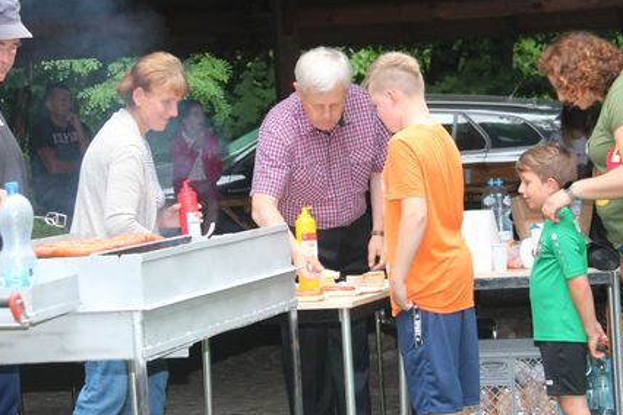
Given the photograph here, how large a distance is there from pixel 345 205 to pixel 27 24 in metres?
5.77

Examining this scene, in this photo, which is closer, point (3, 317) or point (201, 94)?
point (3, 317)

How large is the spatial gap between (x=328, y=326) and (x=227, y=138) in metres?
11.1

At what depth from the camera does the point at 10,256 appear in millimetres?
3691

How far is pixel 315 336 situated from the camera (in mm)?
5932

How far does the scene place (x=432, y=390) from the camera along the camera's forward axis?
490 cm

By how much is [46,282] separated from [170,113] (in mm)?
1854

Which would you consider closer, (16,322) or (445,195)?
(16,322)

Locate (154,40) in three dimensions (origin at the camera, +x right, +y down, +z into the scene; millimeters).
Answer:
(-1359, -1450, 11789)

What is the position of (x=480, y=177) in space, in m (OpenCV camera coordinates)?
(1.33, -0.24, 10.65)

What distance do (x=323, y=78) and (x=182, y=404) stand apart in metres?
3.43

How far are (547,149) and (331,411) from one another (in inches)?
60.0

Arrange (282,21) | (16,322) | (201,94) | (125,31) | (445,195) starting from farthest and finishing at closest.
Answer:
1. (201,94)
2. (125,31)
3. (282,21)
4. (445,195)
5. (16,322)

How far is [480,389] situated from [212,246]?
1.86m

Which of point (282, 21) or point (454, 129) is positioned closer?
point (282, 21)

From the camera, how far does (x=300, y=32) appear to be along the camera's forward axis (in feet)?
38.3

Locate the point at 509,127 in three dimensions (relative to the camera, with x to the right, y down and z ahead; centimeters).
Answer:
(185, -74, 1257)

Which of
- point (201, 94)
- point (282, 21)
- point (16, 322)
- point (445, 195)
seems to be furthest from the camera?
point (201, 94)

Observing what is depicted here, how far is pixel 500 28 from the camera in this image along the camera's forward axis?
11.8 meters

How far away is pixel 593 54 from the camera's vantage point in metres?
5.11

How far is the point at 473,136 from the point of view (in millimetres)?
12466

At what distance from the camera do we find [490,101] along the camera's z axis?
12930 millimetres

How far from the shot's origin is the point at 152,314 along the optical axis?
3.79 meters
